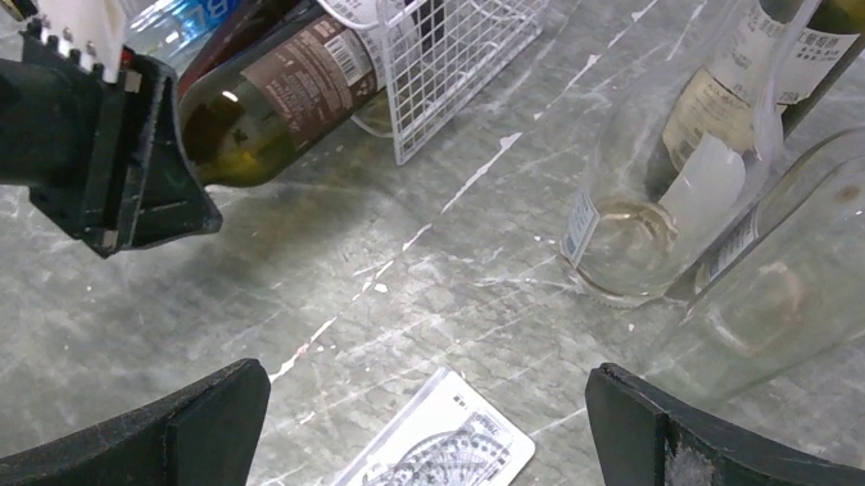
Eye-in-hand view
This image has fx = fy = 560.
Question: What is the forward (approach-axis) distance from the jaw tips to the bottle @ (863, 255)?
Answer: 0.064 metres.

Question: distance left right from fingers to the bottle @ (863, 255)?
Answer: Right 0.159 metres.

